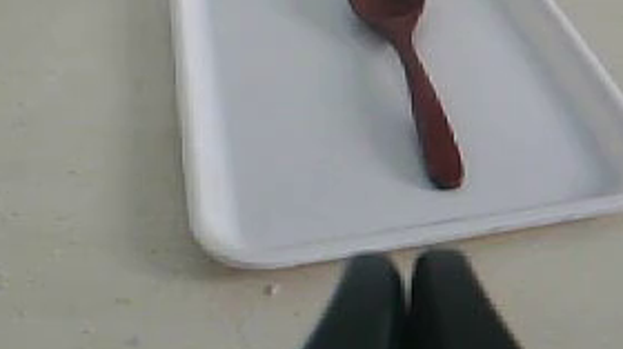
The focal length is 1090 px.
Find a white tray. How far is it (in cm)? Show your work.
Pixel: (297, 127)
Opposite edges: (184, 122), (601, 67)
Span in pixels = sqrt((601 - 184)^2 + (122 - 67)^2) = 421 px
Physical span ≈ 19.6 cm
Distance from the camera = focal length * physical span / span in pixels = 1090 * 19.6 / 421 = 50.7 cm
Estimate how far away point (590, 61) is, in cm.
52.7
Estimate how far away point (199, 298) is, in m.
0.405
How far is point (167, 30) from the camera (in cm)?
57.8
